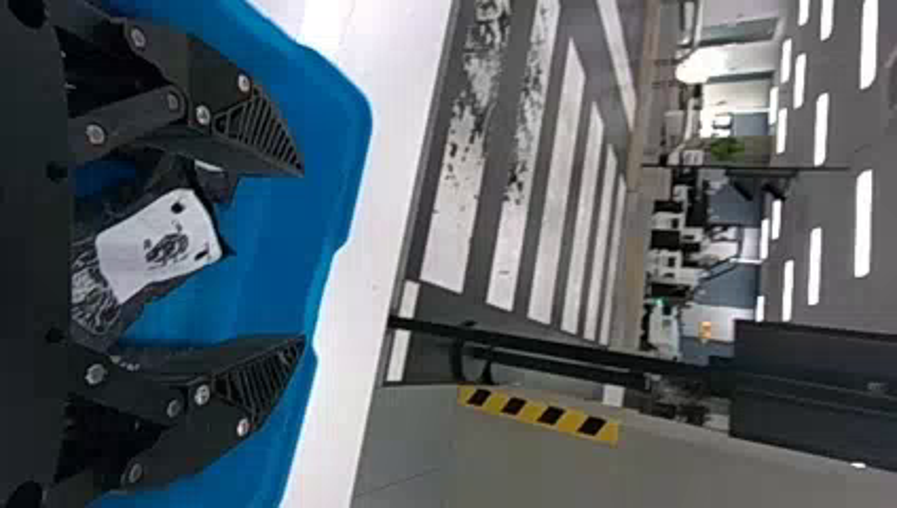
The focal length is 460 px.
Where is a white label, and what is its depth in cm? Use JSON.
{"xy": [159, 244], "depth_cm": 26.8}
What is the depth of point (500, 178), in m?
2.62
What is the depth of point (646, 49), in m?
6.51
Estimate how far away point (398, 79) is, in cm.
52.0
